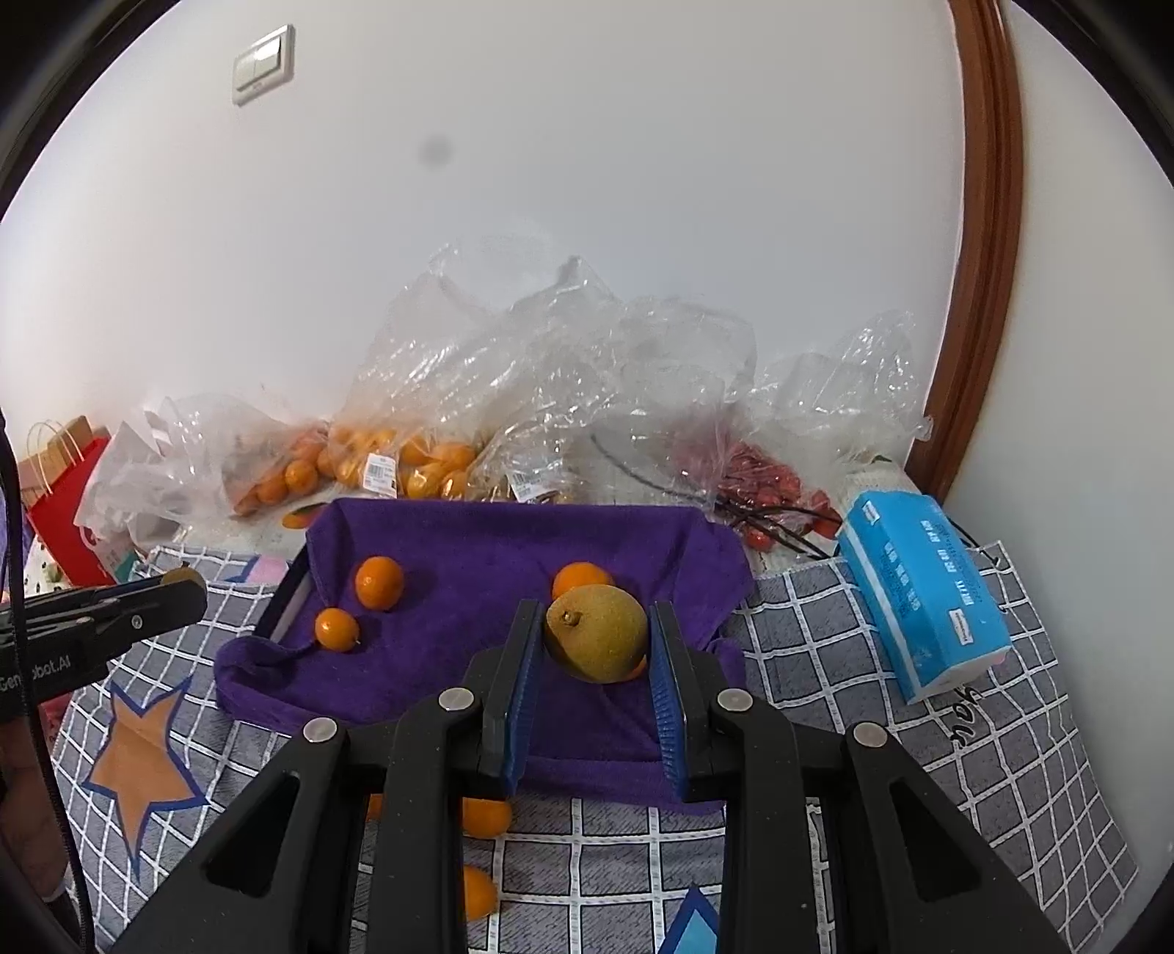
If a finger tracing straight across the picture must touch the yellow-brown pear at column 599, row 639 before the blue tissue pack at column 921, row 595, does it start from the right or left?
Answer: Left.
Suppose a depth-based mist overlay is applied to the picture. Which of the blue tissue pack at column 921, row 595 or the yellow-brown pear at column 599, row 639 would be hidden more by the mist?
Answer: The blue tissue pack.
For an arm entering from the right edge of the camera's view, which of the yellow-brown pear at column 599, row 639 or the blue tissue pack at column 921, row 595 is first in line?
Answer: The blue tissue pack.
